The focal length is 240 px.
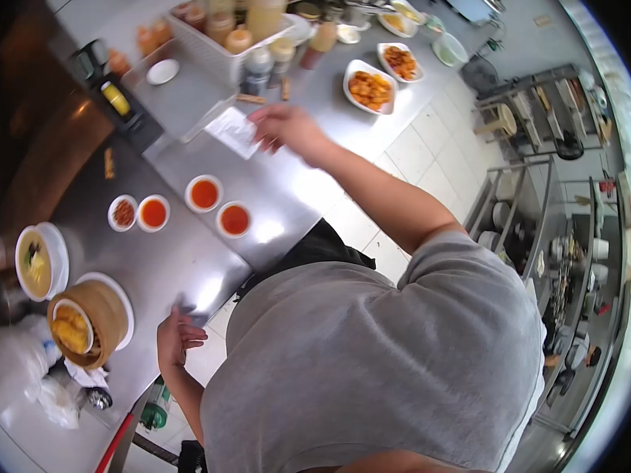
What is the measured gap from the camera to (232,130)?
18.36 inches

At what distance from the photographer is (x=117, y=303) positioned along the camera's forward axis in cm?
36.9

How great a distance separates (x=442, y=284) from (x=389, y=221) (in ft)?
0.588

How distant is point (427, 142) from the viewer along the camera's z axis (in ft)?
5.628

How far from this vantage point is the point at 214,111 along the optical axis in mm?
435

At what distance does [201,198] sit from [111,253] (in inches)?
48.70

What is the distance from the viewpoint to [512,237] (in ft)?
4.440

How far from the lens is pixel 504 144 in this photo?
2010mm

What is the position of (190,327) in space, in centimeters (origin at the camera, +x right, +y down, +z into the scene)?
(-24.8, 18.1, 41.3)

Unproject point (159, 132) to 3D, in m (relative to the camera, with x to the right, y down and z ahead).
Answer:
(-0.311, -0.215, 0.381)

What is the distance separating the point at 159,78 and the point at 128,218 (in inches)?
13.03

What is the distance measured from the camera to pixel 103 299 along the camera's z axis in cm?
31.5

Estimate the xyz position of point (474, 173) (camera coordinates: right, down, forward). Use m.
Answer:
(1.521, -0.605, 1.887)

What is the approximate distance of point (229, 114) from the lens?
0.454 metres

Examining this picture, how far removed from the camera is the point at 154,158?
16.28 inches
